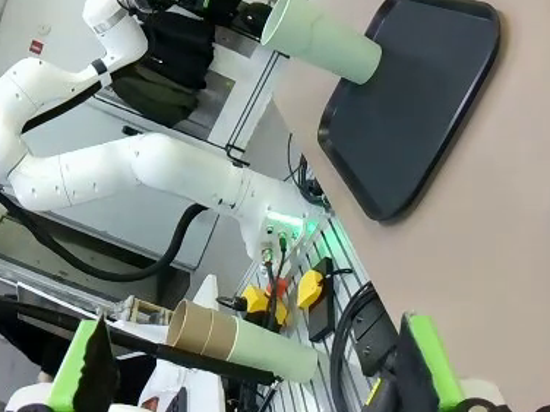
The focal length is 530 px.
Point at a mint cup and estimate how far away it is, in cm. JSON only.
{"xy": [302, 31], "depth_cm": 68.1}
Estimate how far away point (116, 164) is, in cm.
100.8
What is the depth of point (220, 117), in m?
4.632
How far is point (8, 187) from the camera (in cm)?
106.6
